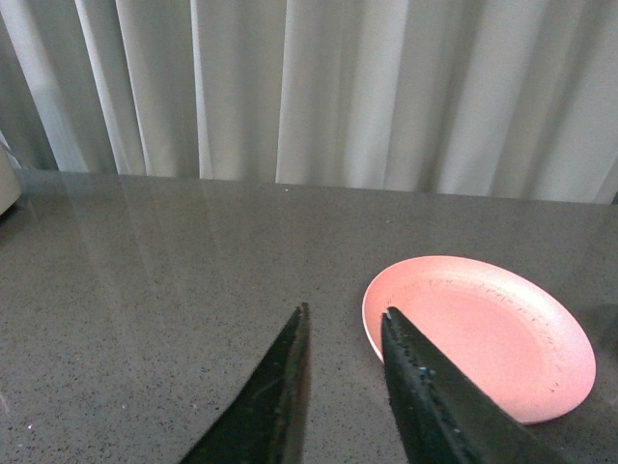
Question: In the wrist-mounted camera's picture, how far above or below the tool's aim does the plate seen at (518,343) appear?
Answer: 22.7 centimeters down

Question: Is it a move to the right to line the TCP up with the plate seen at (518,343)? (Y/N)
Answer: Y

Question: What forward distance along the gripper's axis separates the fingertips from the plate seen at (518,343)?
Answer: 21.4 centimeters

